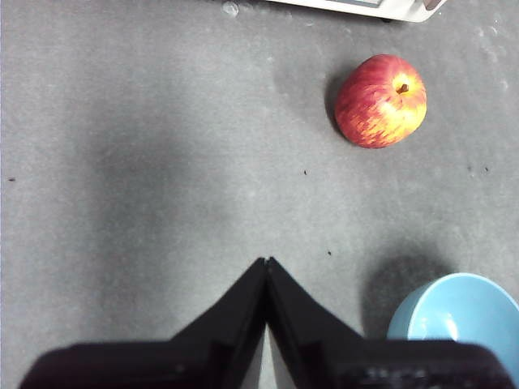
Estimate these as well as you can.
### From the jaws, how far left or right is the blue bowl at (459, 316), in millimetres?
164mm right.

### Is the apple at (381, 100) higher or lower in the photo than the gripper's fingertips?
Higher.

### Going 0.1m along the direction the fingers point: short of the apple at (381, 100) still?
Yes.

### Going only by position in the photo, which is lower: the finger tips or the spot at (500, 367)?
The spot at (500, 367).

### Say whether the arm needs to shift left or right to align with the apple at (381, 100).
Right.

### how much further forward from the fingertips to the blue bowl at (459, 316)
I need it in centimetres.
About 15.5cm.

